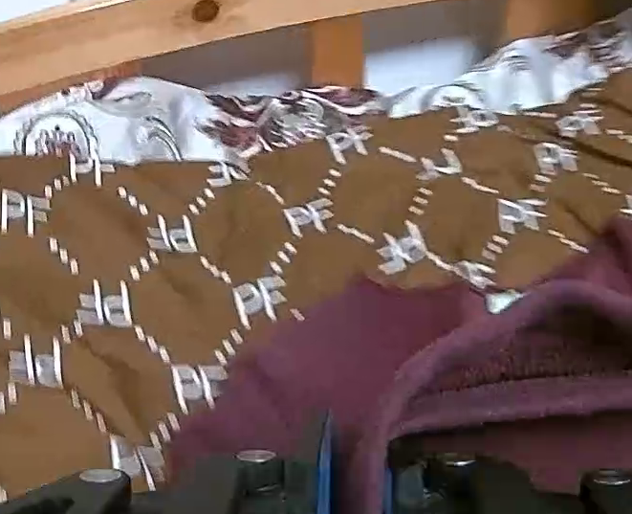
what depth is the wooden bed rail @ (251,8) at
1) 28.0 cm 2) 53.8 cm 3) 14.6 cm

2)

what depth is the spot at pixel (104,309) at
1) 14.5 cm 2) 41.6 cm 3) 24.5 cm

2)

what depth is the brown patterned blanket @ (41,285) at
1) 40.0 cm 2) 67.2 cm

1)

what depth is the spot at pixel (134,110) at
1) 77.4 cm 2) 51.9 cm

2)

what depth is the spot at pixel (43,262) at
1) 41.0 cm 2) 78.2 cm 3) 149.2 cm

1)

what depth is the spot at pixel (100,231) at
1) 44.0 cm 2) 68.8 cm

1)

